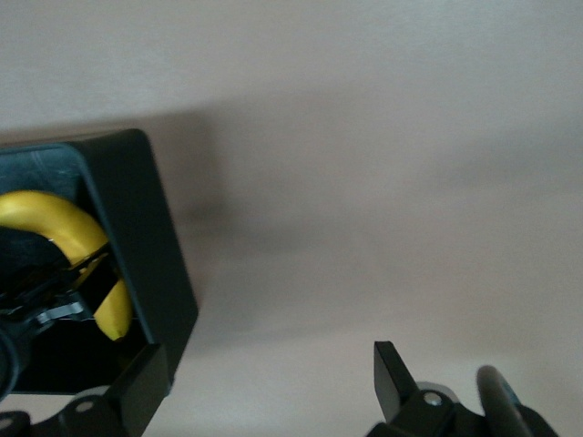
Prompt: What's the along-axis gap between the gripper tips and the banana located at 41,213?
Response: 108mm

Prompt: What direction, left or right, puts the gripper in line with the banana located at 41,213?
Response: left

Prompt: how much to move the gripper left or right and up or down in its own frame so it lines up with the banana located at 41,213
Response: left 179mm, then up 53mm

